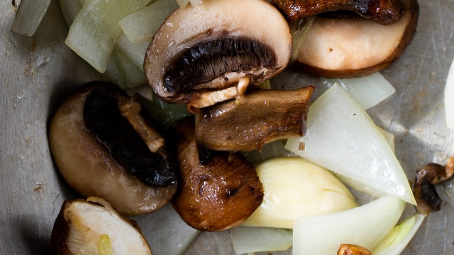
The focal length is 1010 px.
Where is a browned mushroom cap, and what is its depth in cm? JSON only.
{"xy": [216, 49], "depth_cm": 27.6}
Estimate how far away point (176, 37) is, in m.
0.275
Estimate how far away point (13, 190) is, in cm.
26.5
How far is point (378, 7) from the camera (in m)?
0.281
